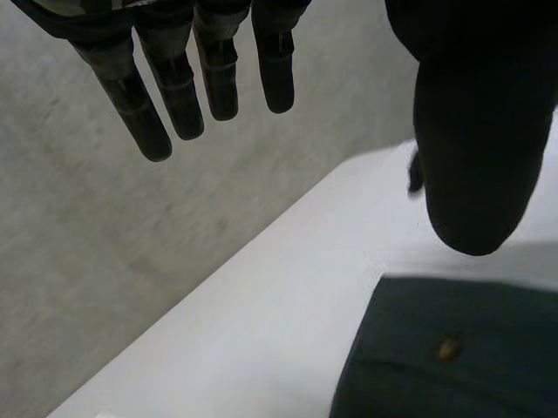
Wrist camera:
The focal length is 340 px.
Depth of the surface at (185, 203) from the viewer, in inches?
27.9 inches
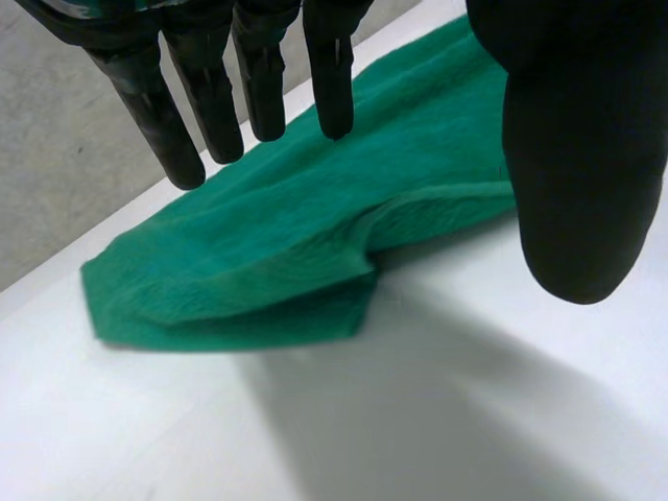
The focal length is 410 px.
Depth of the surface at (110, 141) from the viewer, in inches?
24.3 inches
